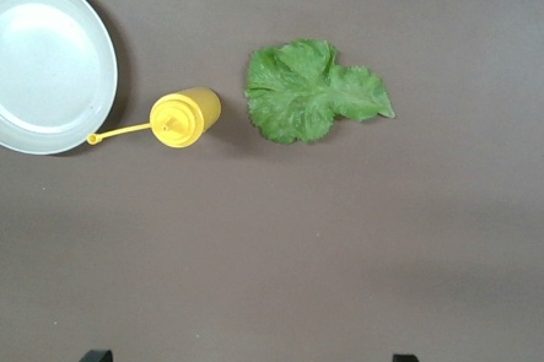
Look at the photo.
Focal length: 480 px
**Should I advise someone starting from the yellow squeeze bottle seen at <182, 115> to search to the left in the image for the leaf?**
no

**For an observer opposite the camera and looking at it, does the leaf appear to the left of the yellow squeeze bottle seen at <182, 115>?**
yes

